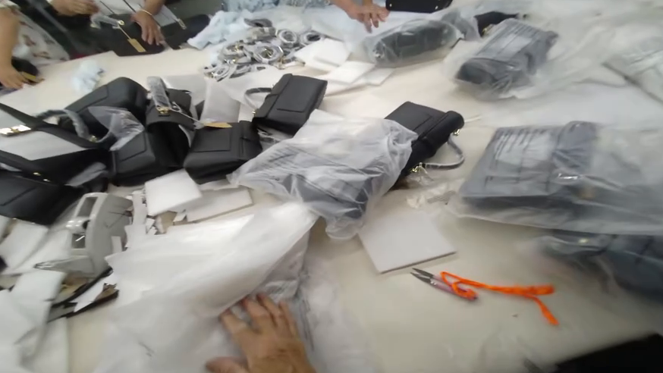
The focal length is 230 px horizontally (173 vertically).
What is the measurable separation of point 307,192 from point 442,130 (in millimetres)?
335

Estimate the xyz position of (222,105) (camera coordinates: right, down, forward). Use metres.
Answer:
(-0.299, -0.293, 0.636)

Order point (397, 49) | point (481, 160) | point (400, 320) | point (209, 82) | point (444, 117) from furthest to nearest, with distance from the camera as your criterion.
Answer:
point (397, 49)
point (209, 82)
point (444, 117)
point (481, 160)
point (400, 320)

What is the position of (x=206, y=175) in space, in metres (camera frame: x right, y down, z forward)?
(-0.257, -0.030, 0.466)

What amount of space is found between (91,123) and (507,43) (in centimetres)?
107.8

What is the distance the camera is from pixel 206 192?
1.720 ft

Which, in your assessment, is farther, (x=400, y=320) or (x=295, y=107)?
(x=295, y=107)

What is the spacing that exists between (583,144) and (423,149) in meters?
0.240

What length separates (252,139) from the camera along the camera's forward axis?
58.3cm

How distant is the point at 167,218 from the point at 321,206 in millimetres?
387

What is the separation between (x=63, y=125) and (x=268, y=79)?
0.591 metres

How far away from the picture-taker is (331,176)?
15.61 inches

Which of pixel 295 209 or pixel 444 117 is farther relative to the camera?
pixel 444 117

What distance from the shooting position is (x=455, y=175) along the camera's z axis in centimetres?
52.9

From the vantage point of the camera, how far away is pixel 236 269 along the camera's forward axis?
0.956 feet

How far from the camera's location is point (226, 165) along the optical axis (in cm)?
46.1

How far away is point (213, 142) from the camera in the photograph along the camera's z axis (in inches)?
19.85

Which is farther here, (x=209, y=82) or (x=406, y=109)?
(x=209, y=82)

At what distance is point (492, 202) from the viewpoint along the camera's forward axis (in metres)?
0.389

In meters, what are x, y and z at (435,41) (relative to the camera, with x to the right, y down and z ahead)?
(0.325, -0.605, 0.777)

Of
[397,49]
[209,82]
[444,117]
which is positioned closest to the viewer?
[444,117]

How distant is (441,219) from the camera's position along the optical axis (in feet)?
1.461

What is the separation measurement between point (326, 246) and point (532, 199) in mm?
341
